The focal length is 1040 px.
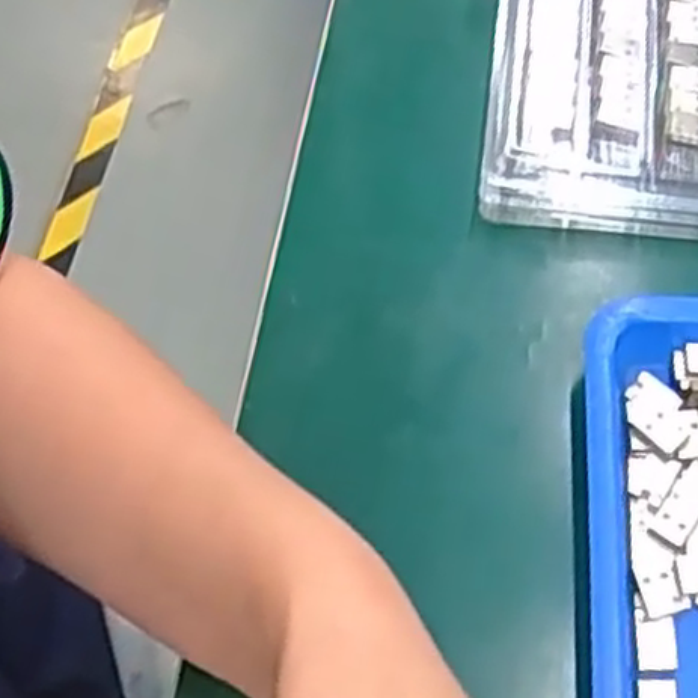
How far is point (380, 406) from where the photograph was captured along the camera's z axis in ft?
1.236

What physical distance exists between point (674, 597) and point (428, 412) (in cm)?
10.6

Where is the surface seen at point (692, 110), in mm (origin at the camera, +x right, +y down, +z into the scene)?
(137, -95, 395)

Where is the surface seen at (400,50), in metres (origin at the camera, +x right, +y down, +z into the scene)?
(0.022, -0.129, 0.443)

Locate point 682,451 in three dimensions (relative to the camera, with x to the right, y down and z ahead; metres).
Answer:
(0.113, 0.035, 0.343)

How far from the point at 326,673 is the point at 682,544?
0.511 ft

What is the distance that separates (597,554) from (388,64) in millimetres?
226

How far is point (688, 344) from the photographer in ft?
1.175

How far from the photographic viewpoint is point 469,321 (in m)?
0.388

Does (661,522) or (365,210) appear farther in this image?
(365,210)

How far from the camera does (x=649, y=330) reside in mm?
357

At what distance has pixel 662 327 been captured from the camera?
356mm

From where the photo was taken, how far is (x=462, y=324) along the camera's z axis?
0.387 metres

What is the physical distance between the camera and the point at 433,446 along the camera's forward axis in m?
0.370

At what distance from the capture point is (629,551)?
33.1 centimetres

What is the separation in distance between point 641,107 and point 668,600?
0.191 m

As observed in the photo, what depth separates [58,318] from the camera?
34.1 cm

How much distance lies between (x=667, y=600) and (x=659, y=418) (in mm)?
60

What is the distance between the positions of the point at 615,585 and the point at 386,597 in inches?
4.40

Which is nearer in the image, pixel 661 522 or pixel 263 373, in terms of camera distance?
pixel 661 522
